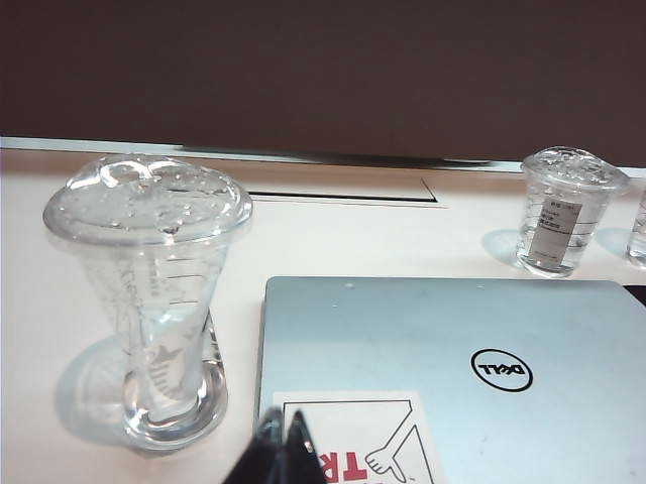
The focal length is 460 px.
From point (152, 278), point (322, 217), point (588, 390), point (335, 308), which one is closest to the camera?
point (152, 278)

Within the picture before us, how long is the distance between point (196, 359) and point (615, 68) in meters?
0.738

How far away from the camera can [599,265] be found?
503mm

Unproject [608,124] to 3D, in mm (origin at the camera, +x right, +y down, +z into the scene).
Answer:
(439, -189, 732)

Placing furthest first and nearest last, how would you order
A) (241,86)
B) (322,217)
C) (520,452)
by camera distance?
(241,86) → (322,217) → (520,452)

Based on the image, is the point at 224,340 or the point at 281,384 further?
the point at 224,340

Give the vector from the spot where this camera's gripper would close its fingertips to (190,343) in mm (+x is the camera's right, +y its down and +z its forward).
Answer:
(-59, 10, 127)

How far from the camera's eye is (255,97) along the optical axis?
0.669m

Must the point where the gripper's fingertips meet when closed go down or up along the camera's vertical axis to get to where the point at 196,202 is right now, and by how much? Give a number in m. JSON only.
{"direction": "up", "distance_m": 0.058}

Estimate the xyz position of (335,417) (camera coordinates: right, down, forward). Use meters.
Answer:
(0.002, 0.102, 0.268)

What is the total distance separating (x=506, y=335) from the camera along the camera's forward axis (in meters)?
0.348

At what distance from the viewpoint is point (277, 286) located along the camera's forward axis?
381 millimetres

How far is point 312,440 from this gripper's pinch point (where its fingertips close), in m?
0.174

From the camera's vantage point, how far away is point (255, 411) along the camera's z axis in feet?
0.953

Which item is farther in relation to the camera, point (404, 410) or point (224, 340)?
point (224, 340)

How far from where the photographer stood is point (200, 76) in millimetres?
648

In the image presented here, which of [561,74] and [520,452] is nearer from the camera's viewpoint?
[520,452]

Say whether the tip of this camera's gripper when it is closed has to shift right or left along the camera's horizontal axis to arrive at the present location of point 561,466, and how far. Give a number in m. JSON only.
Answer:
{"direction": "right", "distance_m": 0.136}

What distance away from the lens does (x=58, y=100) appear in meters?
0.652

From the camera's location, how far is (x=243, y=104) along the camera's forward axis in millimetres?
673

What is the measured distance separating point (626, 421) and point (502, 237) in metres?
0.287

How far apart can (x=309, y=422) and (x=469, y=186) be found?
20.52 inches

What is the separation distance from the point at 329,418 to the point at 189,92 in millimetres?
544

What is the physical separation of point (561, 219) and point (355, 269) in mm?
200

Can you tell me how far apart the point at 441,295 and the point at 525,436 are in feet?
0.454

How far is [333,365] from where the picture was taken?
1.003 feet

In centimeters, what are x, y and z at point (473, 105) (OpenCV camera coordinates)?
(21.6, -21.0, 70.0)
